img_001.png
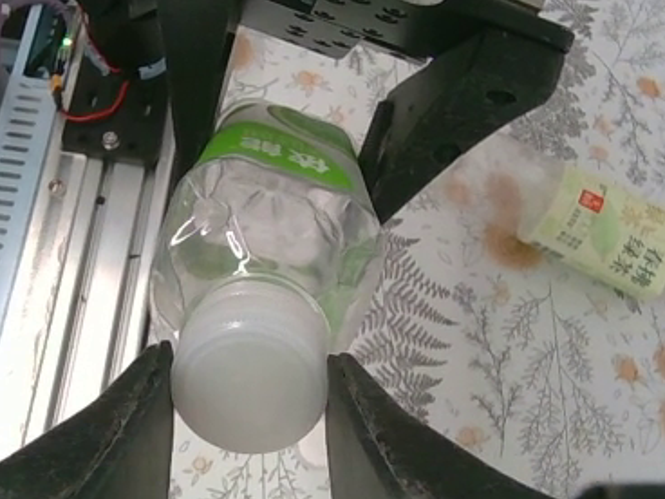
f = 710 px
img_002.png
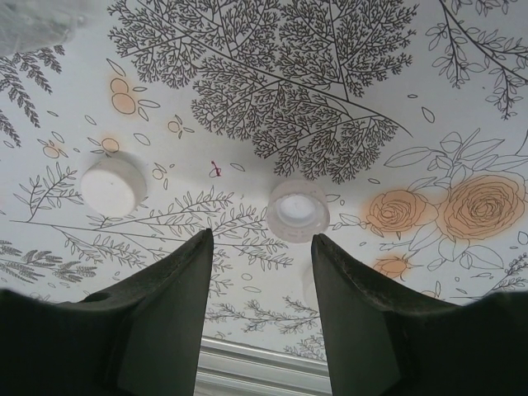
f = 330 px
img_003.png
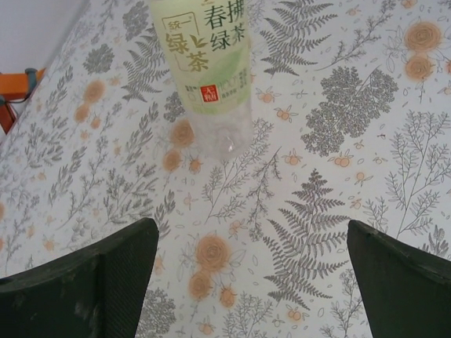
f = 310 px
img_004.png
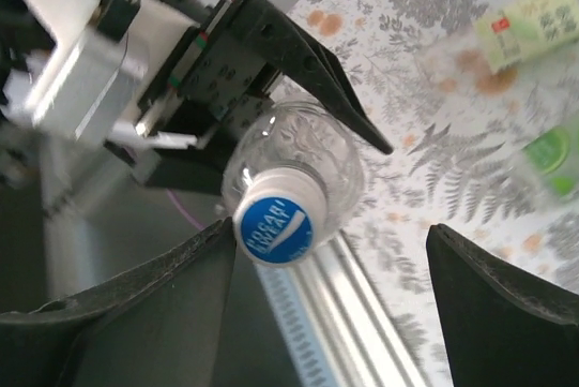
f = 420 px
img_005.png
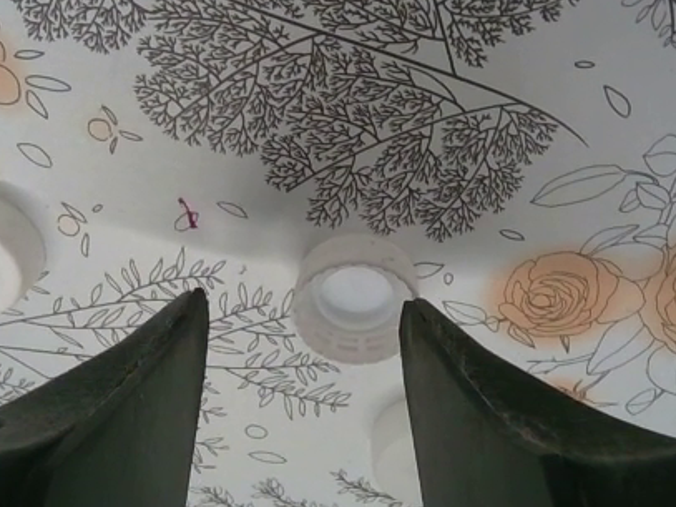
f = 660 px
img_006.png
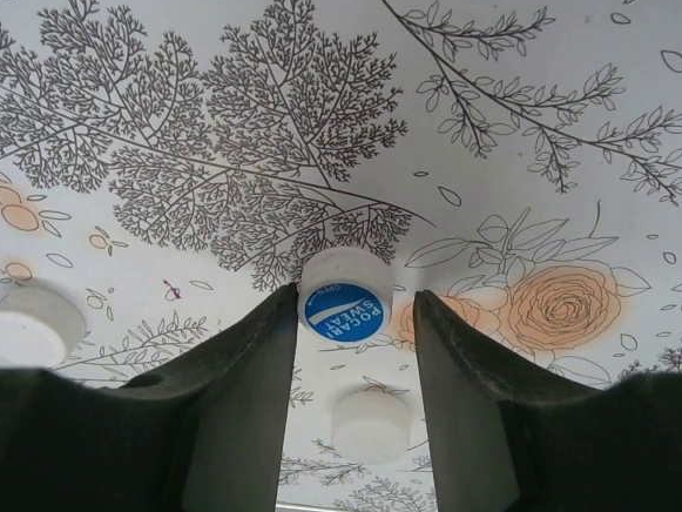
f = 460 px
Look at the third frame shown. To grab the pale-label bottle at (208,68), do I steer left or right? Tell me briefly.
Confirmed: left.
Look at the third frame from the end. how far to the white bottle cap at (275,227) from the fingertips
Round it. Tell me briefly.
Approximately 2cm.
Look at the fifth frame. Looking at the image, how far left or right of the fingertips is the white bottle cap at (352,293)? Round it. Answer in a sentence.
It's 1cm right.
